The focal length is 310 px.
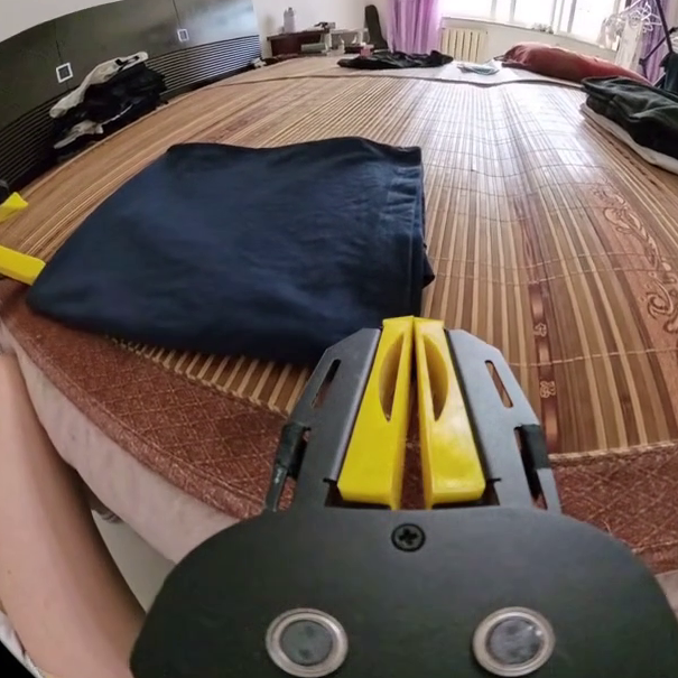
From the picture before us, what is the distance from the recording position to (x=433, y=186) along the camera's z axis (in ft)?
1.062

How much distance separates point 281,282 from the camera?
239mm

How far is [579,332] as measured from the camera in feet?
0.558

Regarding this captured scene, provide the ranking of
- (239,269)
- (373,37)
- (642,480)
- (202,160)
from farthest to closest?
(373,37), (202,160), (239,269), (642,480)

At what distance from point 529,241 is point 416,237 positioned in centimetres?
11.2

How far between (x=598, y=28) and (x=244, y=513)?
15.713ft

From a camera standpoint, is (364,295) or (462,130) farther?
(462,130)

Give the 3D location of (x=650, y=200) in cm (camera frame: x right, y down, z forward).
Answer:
(35.8, -15.2, 22.1)

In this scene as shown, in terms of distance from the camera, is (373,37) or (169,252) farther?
(373,37)

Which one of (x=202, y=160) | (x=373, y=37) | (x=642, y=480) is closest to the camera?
(x=642, y=480)

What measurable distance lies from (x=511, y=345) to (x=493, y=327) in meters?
0.018

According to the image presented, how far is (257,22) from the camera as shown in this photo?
1505 mm

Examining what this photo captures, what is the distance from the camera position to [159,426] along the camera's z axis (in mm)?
200

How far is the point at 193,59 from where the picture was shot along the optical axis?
1.283m

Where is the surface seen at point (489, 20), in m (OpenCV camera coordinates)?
(1.539, -3.700, 2.153)

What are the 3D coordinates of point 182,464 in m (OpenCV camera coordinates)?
(-0.099, 0.078, 0.183)

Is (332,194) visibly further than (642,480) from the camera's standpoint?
Yes

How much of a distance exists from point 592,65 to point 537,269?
1.404 metres

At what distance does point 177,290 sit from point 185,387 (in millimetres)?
86

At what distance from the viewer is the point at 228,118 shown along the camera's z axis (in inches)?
25.04

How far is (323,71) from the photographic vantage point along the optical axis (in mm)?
960

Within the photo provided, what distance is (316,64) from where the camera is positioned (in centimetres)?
118.9

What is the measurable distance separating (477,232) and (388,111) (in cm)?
44.6
